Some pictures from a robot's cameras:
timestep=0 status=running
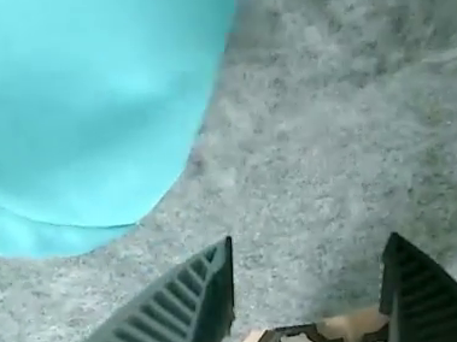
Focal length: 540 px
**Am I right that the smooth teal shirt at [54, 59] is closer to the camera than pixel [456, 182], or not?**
yes

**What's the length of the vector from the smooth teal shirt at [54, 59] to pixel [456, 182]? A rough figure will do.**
13 cm

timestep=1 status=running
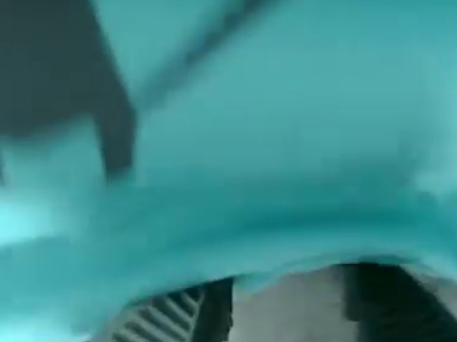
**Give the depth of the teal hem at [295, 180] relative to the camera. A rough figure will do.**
11 cm

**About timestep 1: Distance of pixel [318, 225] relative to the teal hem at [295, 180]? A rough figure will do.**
1 cm

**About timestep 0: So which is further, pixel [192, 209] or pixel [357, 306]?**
pixel [357, 306]

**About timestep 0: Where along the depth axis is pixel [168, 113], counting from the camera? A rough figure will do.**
14 cm

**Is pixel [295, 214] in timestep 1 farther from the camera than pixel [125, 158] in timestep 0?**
no

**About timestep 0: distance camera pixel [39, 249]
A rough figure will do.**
15 cm

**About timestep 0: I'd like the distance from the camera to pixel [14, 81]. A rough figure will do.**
13 cm

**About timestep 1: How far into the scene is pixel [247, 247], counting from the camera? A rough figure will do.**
11 cm

